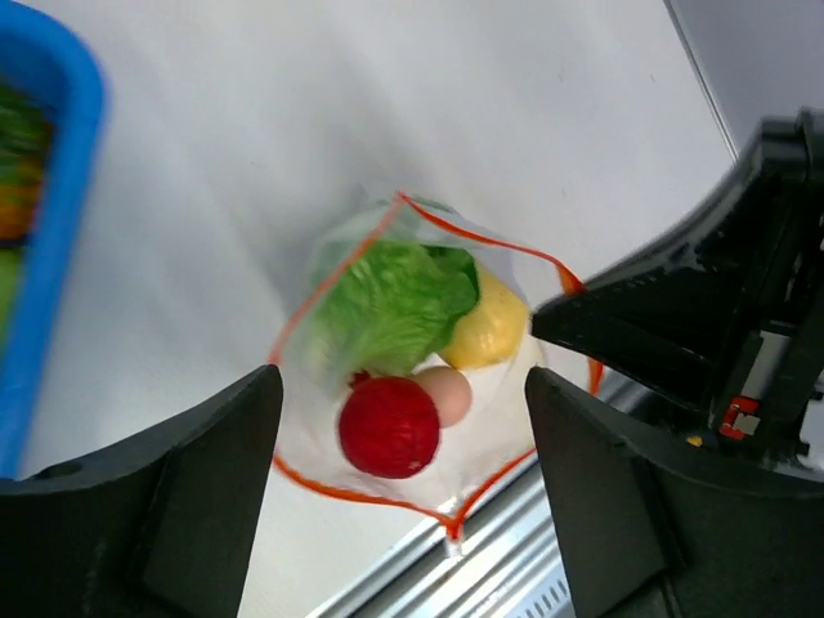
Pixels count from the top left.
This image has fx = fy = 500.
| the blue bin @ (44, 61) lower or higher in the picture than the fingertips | higher |
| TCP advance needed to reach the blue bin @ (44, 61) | 199 millimetres |
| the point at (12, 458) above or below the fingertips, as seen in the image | below |
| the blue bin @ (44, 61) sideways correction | 203 millimetres left |
